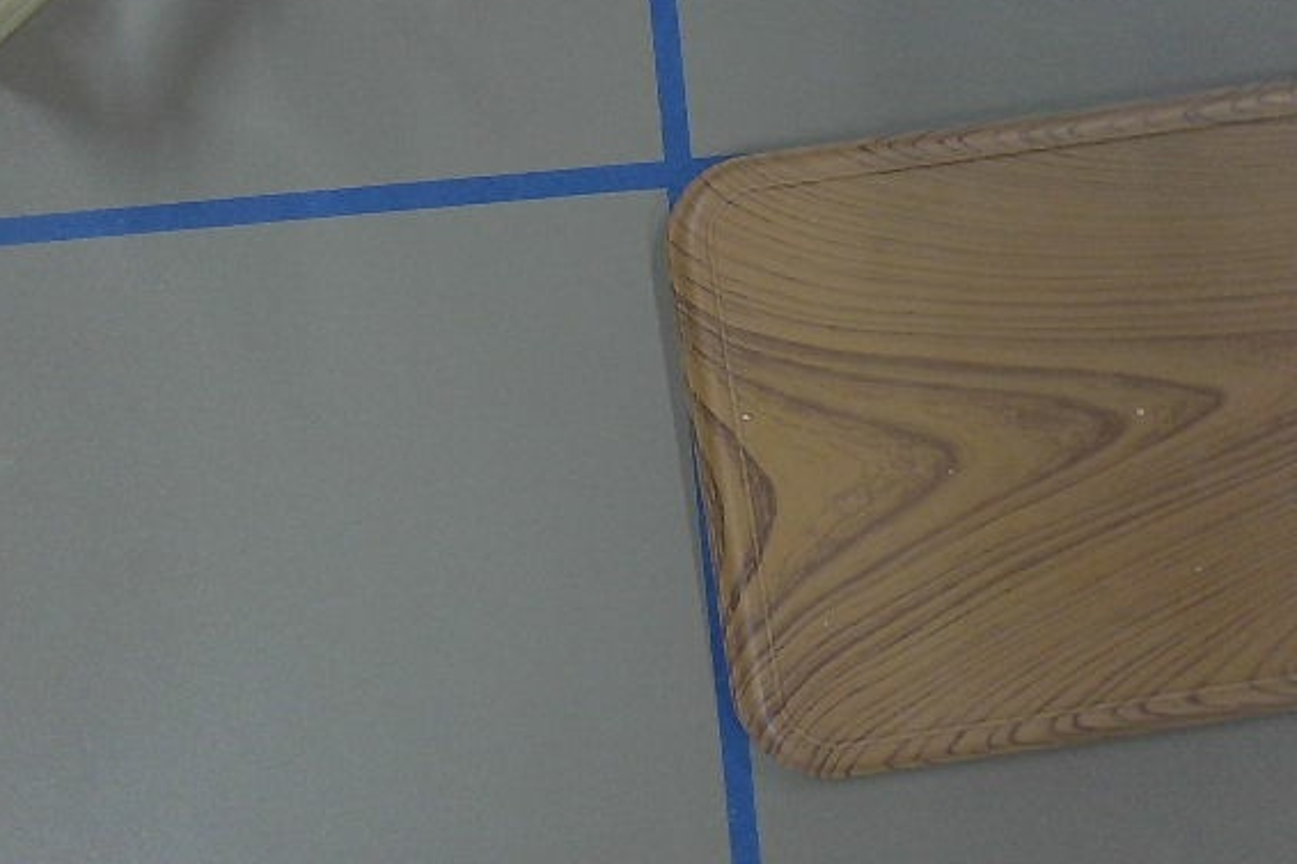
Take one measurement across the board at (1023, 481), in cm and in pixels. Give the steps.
Real span ≈ 21.1 cm
Opposite edges: (976, 132), (1059, 746)
Apparent span = √((1059 - 976)² + (746 - 132)²) = 620 px
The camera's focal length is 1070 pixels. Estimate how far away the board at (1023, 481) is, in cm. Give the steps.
Depth = focal length · real span / apparent span = 1070 · 21.1 / 620 = 36.4 cm
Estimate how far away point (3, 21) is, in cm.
38.0
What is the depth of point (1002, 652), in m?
0.361
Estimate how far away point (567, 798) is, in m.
0.368
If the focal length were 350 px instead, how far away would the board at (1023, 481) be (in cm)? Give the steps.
Depth = focal length · real span / apparent span = 350 · 21.1 / 620 = 11.9 cm
